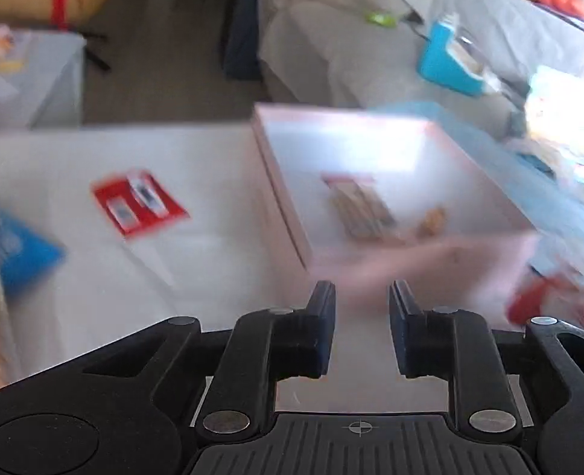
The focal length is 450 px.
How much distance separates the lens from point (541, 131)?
96.9 centimetres

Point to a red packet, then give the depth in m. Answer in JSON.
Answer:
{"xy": [136, 202], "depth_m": 0.364}

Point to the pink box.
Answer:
(285, 181)

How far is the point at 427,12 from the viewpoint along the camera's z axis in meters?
1.615

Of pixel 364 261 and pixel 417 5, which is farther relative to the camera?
pixel 417 5

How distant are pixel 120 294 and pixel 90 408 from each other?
0.243 meters

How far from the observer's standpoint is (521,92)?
1175 mm

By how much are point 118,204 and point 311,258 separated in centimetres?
18.3

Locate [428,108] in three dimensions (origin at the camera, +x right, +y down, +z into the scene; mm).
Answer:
(288, -275, 907)

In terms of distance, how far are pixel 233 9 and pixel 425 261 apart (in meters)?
1.862

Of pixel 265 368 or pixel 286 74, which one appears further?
pixel 286 74

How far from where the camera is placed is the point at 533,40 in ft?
3.760

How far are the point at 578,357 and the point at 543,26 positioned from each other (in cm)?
140.4

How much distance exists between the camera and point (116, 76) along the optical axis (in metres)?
1.805

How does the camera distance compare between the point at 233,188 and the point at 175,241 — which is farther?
the point at 233,188

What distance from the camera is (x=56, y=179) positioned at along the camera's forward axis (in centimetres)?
36.8

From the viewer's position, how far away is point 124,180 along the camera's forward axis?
1.252ft

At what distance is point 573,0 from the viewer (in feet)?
3.541

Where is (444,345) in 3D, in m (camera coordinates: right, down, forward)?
(0.033, 0.025, 0.095)
